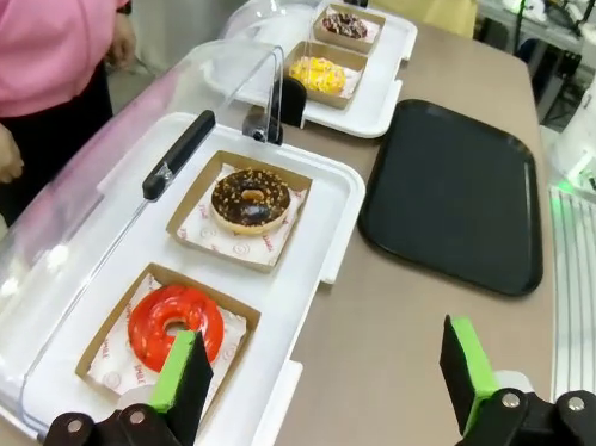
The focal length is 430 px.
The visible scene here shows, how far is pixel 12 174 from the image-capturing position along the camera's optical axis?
2.074 ft

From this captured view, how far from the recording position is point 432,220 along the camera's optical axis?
56.9 centimetres

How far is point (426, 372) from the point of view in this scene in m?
0.434

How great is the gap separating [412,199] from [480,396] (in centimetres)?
50.8

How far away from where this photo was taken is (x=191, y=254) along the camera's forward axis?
484mm

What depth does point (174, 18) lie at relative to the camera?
135.0 cm

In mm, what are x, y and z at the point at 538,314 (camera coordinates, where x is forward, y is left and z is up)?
(494, -310, -121)

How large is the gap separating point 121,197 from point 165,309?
14.7cm

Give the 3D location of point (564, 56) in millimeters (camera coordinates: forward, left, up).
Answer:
(1634, -1238, 755)

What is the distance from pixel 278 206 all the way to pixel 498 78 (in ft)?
2.158

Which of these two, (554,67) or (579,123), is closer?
(579,123)

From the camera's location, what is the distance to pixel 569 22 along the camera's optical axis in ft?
5.084

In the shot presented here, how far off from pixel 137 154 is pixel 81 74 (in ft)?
1.637

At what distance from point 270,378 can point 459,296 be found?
0.249 m

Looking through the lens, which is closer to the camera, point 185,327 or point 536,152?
point 185,327

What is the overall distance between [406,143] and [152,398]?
2.030ft

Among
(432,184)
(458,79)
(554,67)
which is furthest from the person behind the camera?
(554,67)

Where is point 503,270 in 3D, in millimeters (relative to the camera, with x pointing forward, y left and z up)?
(532, -273, -65)

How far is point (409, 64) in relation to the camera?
2.692ft

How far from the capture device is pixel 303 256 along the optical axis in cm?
50.0

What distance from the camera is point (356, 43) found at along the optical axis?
0.794 meters

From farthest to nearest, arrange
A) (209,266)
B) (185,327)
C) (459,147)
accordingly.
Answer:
(459,147)
(209,266)
(185,327)

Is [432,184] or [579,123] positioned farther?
[579,123]
